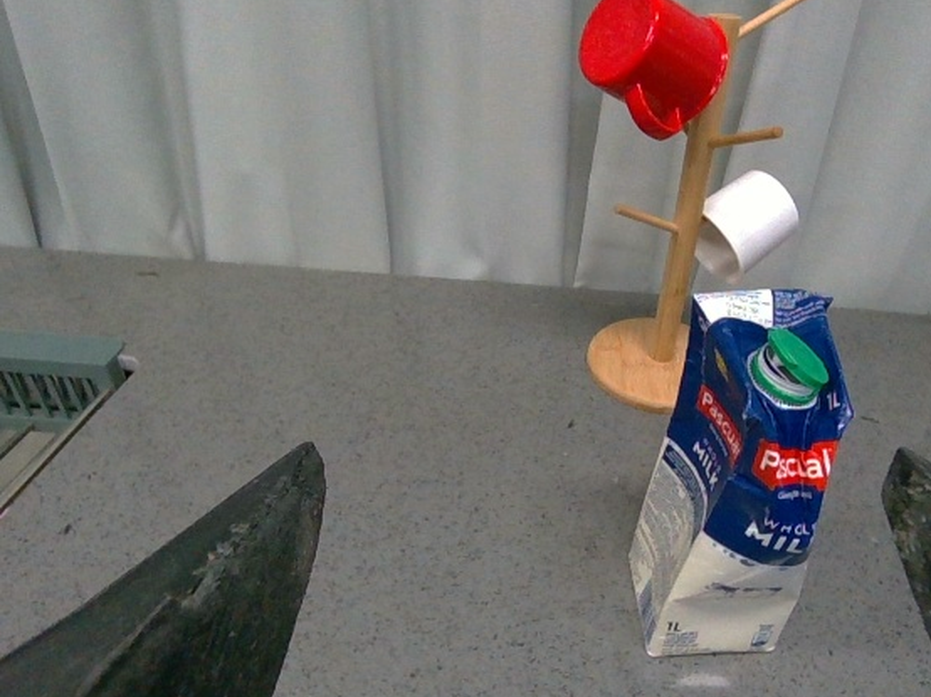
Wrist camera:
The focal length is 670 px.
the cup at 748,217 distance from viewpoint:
51.1 centimeters
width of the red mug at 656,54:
9.2 centimeters
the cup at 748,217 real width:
6.2 centimeters
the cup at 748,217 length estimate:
8.7 centimeters
